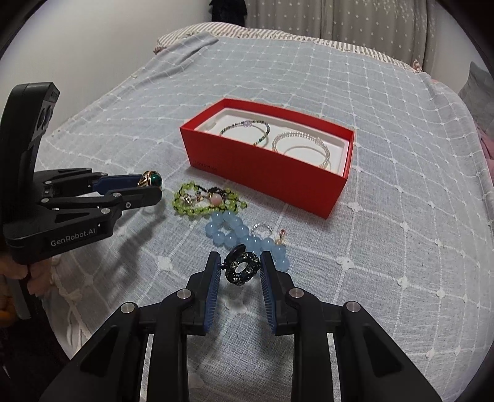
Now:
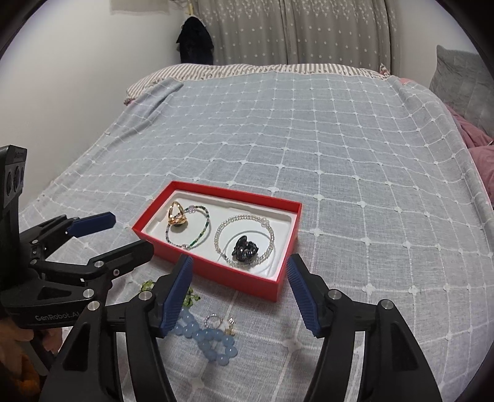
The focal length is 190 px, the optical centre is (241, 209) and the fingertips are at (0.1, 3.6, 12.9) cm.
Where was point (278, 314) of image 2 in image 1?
[330, 230]
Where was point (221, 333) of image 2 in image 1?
[272, 243]
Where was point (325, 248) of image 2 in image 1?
[367, 183]
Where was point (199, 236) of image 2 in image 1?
[257, 142]
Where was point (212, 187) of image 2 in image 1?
[267, 106]
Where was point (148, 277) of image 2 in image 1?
[187, 182]
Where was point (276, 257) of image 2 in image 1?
[333, 169]
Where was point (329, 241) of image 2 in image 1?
[369, 178]
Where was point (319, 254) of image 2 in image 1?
[362, 186]
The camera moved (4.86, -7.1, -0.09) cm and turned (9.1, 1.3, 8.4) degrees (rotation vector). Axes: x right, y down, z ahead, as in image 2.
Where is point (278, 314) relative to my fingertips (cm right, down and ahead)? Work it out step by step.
In image 1: (330, 230)
Lens distortion: too large to triangulate
Depth ≈ 16.8 cm
Right of the camera ≈ 3.7 cm
Down from the camera ≈ 10.6 cm
Offset = (right, down, depth) − fingertips = (3.7, 10.6, 16.8) − (0.1, 3.6, 12.9) = (3.6, 7.0, 3.9) cm
Between the fingers? no
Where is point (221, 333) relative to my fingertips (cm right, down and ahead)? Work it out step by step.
In image 1: (272, 243)
Lens distortion: too large to triangulate
Depth ≈ 15.8 cm
Right of the camera ≈ -2.0 cm
Down from the camera ≈ 12.2 cm
Offset = (right, down, depth) − fingertips = (-2.0, 12.2, 15.8) − (0.1, 3.6, 12.9) = (-2.1, 8.6, 2.9) cm
Between the fingers? no
